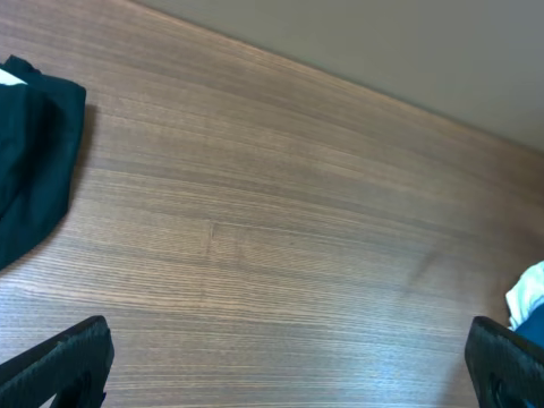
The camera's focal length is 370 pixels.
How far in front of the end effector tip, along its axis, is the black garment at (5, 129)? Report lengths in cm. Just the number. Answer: 23.5
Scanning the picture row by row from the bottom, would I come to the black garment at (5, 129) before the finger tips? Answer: no
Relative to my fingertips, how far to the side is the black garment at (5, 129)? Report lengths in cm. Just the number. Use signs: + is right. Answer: -24.4
